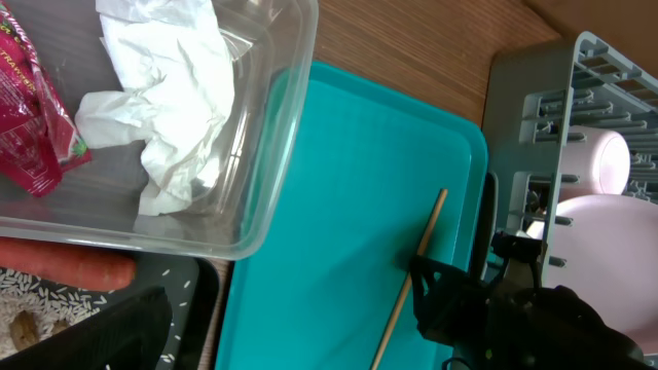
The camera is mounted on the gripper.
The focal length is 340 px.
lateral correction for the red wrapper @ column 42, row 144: left
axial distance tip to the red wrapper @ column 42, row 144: 13.3 centimeters
